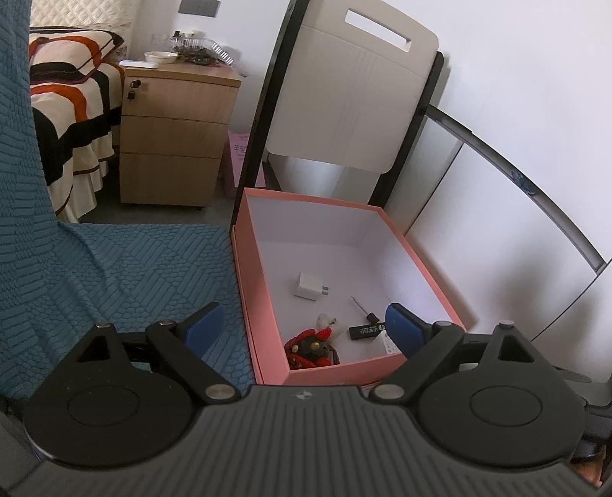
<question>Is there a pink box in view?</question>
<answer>yep</answer>
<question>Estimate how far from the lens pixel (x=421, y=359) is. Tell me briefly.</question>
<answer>7.1 centimetres from the camera.</answer>
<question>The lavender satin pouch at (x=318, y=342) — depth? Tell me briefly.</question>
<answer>I can't see the lavender satin pouch here.</answer>
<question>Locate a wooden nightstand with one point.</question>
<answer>(x=172, y=133)</answer>
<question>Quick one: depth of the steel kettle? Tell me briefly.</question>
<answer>I can't tell, because I don't see any steel kettle.</answer>
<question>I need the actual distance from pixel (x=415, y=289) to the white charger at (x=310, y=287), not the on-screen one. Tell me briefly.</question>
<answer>About 19.9 centimetres.</answer>
